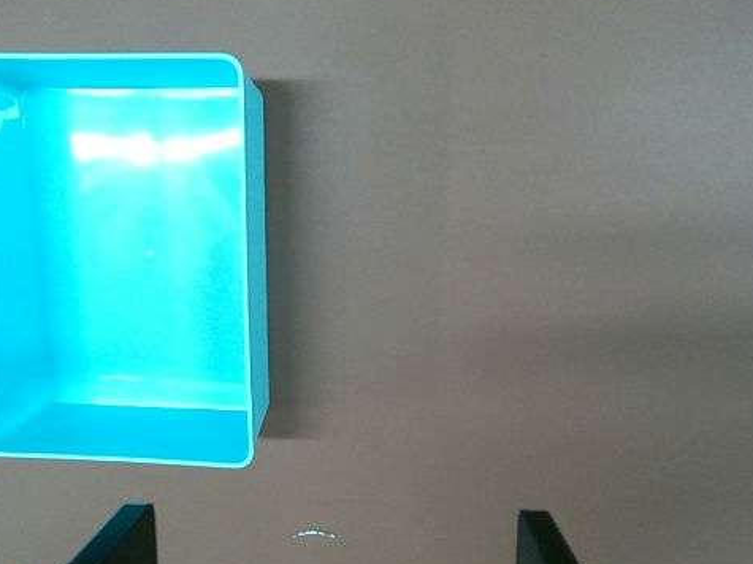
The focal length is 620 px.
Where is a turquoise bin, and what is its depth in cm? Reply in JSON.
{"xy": [102, 178], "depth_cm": 56.0}
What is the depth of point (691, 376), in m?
0.57
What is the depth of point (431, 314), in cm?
57.0
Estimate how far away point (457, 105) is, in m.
0.53
